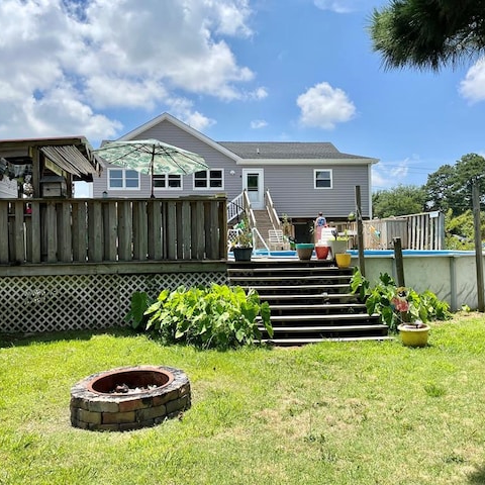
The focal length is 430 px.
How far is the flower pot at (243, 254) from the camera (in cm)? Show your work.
Opposite edges: (233, 254), (252, 254)
Actual span ~ 32.9 cm
Span in the image = 252 - 233 = 19 px
Distance = focal length * actual span / span in the image = 430 * 32.9 / 19 = 744.6 cm
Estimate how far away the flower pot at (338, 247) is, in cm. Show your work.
Opposite edges: (328, 245), (347, 245)
Actual span ~ 33.3 cm
Span in the image = 347 - 328 = 19 px
Distance = focal length * actual span / span in the image = 430 * 33.3 / 19 = 753.6 cm
